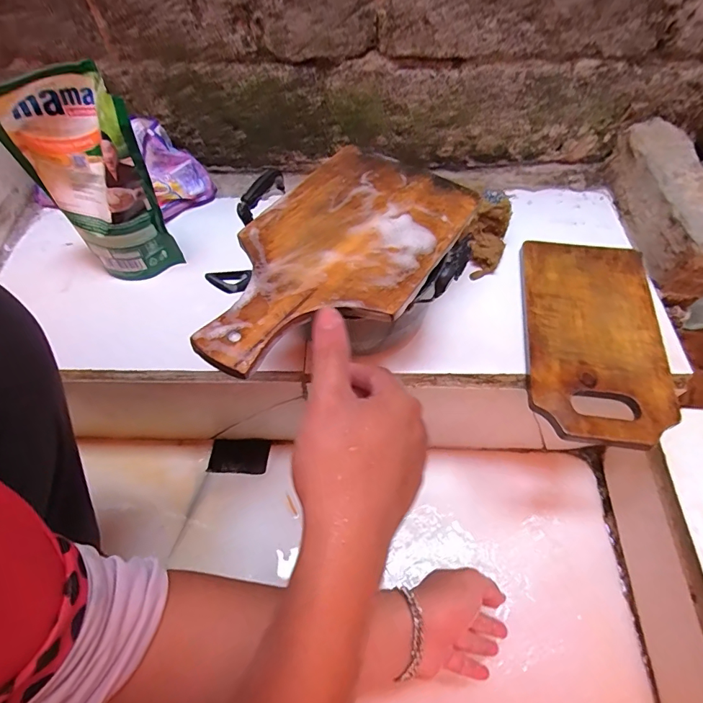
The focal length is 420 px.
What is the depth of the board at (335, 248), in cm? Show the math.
Edge pixels: (212, 365), (445, 178)
Physical size: about 26.2 cm
Size in the image = sqrt((445 - 212)^2 + (365 - 178)^2) = 299 px
Distance = focal length * physical size / size in the image = 420 * 26.2 / 299 = 36.8 cm
